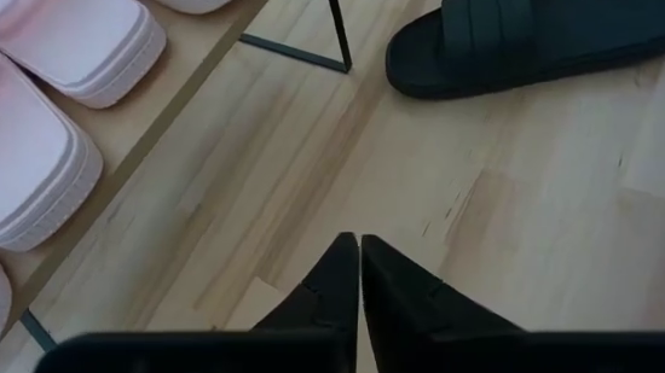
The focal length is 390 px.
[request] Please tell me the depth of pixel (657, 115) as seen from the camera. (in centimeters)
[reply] 30.8 cm
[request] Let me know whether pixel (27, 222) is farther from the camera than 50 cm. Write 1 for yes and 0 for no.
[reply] 0
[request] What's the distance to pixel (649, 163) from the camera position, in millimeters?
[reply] 294 mm
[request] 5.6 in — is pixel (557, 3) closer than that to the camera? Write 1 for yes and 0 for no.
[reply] 0
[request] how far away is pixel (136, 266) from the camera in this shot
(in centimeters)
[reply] 37.5 cm
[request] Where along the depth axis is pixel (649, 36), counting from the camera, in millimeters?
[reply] 313 mm
